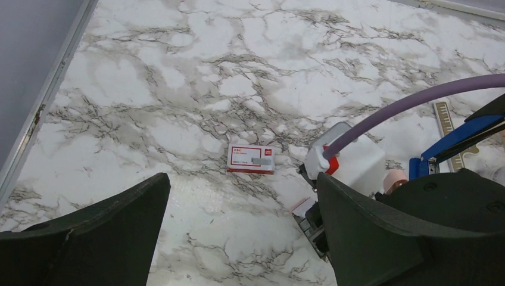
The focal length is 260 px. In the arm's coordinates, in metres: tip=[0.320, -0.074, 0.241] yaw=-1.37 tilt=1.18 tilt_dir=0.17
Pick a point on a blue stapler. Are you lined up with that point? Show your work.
Blue stapler: at (455, 136)
Where the gripper would land if lowered straight down: (234, 207)
Offset right in the image ≈ 0.284 m
Offset up in the image ≈ 0.083 m
Image right, in the arm's axes = (cos(yaw), sin(yaw)) = (cos(-1.37), sin(-1.37)) = (0.199, -0.980)
Image up, in the arm's axes = (-sin(yaw), cos(yaw)) = (0.980, 0.199)
Move = offset right * image right + offset up * image up = 0.284 * (0.199, -0.980) + 0.083 * (0.980, 0.199) = (0.138, -0.262) m
New position = tip + move = (0.320, -0.074) + (0.138, -0.262) = (0.458, -0.336) m
Distance to move = sqrt(0.138^2 + (-0.262)^2) = 0.296 m
Lined up (within 0.02 m)? 0.296 >= 0.02, so no
